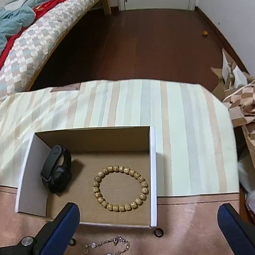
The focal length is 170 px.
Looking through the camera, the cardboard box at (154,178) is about 17.3cm away.
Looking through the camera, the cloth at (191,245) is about 18.1cm away.
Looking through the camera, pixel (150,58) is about 113.3cm away.
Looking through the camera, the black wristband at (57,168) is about 22.9cm away.
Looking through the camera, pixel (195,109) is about 29.2cm away.
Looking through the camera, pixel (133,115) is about 31.0cm away.
